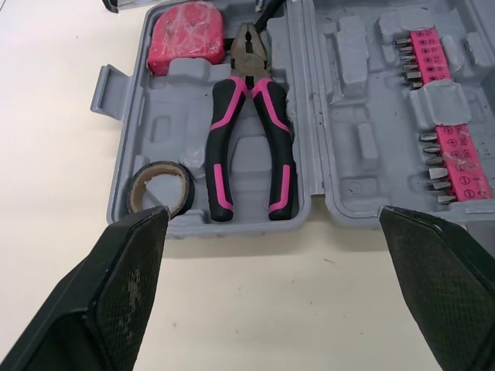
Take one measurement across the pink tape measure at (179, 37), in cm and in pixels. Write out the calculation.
Real size ~ 5.8 cm
Edge pixels: (150, 44), (223, 28)
Size in the image = sqrt((223 - 150)**2 + (44 - 28)**2) = 75 px
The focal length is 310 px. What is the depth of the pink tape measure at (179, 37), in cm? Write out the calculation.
Depth = focal length * real size / size in the image = 310 * 5.8 / 75 = 24.0 cm
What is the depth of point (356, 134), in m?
0.183
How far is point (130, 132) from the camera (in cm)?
20.6
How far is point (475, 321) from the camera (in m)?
0.060
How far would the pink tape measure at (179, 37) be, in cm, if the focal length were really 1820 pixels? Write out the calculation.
Depth = focal length * real size / size in the image = 1820 * 5.8 / 75 = 140.7 cm
